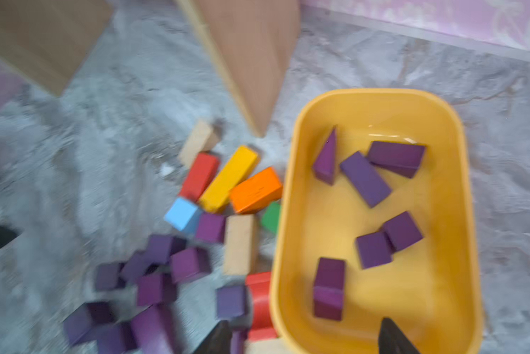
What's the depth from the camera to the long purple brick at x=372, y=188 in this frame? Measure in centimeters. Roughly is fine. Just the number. 27
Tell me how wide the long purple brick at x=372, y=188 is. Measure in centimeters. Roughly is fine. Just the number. 3
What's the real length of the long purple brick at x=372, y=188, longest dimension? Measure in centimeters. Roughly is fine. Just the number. 6
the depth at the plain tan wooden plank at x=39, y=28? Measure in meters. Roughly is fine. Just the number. 0.37
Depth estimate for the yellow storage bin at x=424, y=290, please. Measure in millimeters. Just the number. 242
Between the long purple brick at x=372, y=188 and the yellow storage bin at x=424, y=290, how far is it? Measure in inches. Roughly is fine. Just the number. 4
